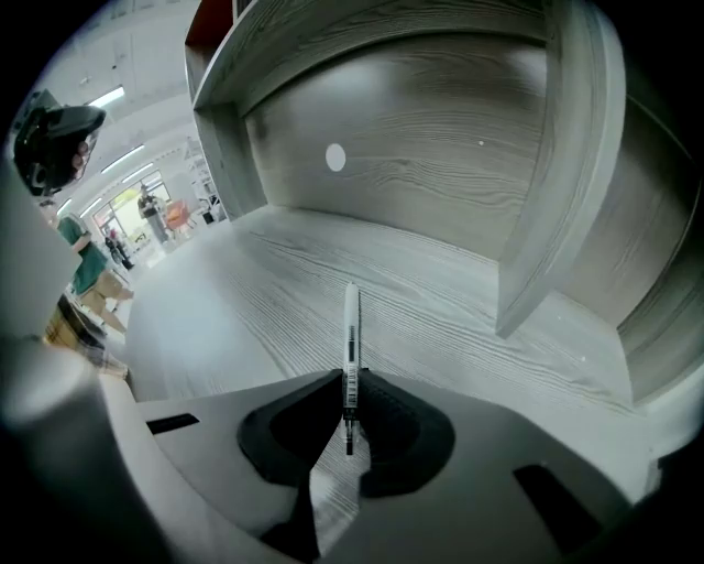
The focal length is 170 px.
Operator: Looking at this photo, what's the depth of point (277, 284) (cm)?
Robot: 19.4 cm
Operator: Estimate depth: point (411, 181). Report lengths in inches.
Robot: 8.2 in
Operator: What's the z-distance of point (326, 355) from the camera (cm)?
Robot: 12.8 cm
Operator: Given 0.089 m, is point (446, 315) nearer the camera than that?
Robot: nope
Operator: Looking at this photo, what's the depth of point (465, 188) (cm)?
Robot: 16.9 cm
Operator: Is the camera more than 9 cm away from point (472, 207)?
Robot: yep
